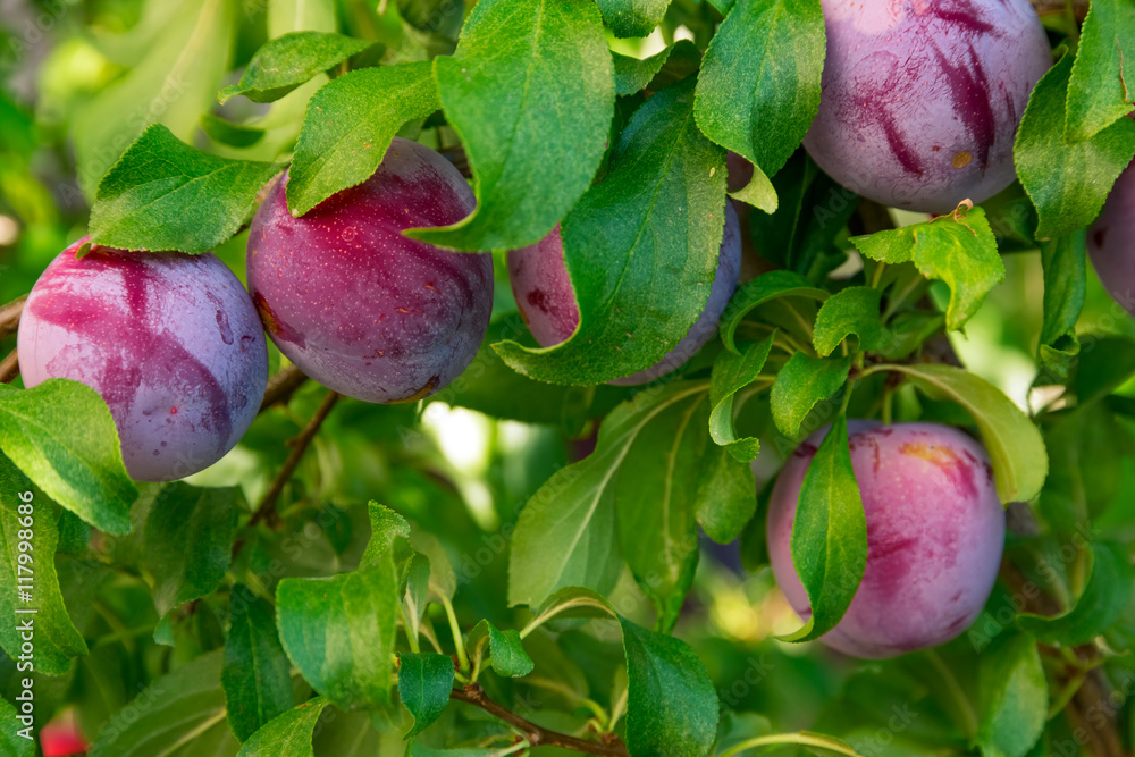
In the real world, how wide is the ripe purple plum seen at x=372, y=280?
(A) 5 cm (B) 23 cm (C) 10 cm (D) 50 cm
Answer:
A
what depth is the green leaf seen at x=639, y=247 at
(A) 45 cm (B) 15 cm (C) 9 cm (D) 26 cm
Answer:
D
